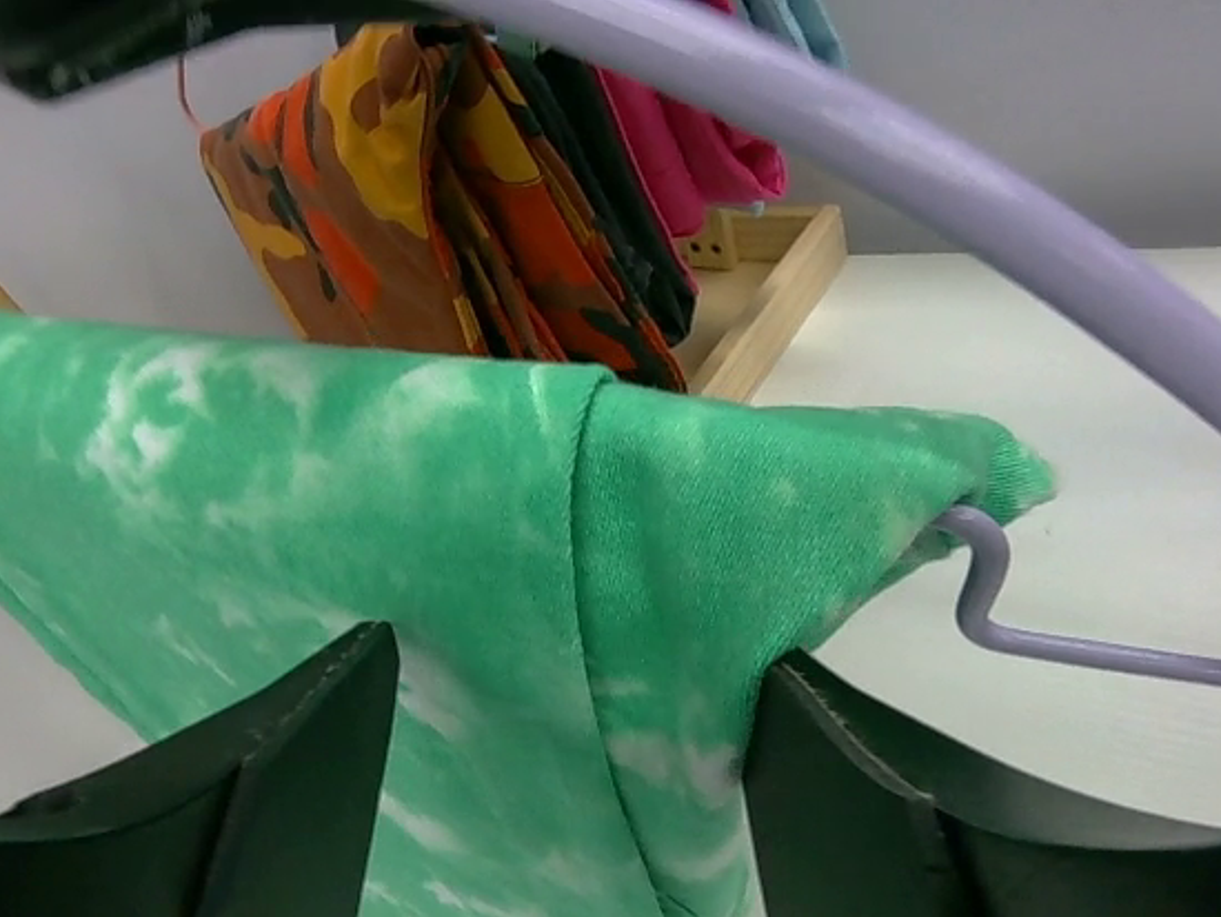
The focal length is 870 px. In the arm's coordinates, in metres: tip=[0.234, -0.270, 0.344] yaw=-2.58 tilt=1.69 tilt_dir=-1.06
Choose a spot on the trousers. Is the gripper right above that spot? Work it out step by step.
Trousers: pixel (498, 509)
Going straight down, the gripper lands at: (558, 643)
Error right in the picture ≈ 0.003 m
Error up in the picture ≈ 0.001 m
Picture right, in the arm's axes = (cos(yaw), sin(yaw)) = (cos(-2.58), sin(-2.58)) = (-0.846, -0.533)
Picture up, in the arm's axes = (-sin(yaw), cos(yaw)) = (0.533, -0.846)
Move = error right × picture right + error up × picture up = 0.003 × (-0.846, -0.533) + 0.001 × (0.533, -0.846) = (-0.002, -0.002) m
New position = tip + move = (0.234, -0.270) + (-0.002, -0.002) = (0.232, -0.272) m
Distance to move = √((-0.002)² + (-0.002)²) = 0.003 m
Lined up (within 0.02 m)? 0.003 < 0.02, so yes
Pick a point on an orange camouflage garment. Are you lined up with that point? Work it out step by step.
Orange camouflage garment: pixel (387, 198)
Going straight down, the gripper lands at: (558, 643)
Error right in the picture ≈ -0.082 m
Error up in the picture ≈ 0.272 m
Picture right, in the arm's axes = (cos(yaw), sin(yaw)) = (cos(-2.58), sin(-2.58)) = (-0.846, -0.533)
Picture up, in the arm's axes = (-sin(yaw), cos(yaw)) = (0.533, -0.846)
Move = error right × picture right + error up × picture up = -0.082 × (-0.846, -0.533) + 0.272 × (0.533, -0.846) = (0.214, -0.186) m
New position = tip + move = (0.234, -0.270) + (0.214, -0.186) = (0.448, -0.456) m
Distance to move = √(0.214² + (-0.186)²) = 0.284 m
Lined up (within 0.02 m)? 0.284 ≥ 0.02, so no
